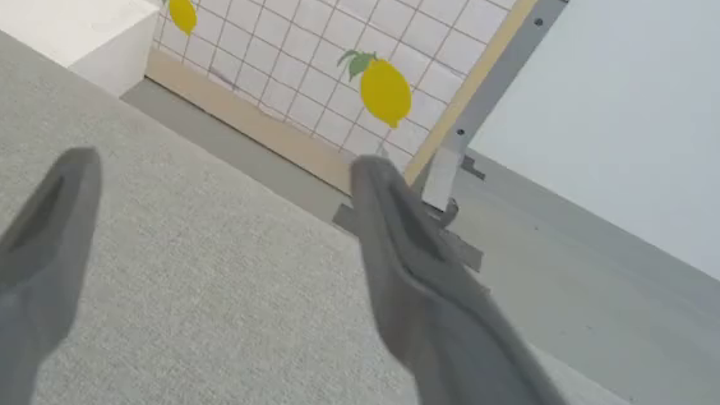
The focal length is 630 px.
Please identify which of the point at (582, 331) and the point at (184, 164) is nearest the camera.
point at (184, 164)
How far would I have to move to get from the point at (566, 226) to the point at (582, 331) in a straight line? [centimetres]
20.5
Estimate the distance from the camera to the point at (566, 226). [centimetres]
118.9
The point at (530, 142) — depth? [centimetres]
111.8
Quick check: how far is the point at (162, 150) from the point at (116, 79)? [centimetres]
56.5
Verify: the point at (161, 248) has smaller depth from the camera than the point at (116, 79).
yep
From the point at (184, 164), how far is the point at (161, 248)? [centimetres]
8.8
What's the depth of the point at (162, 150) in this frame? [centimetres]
45.0
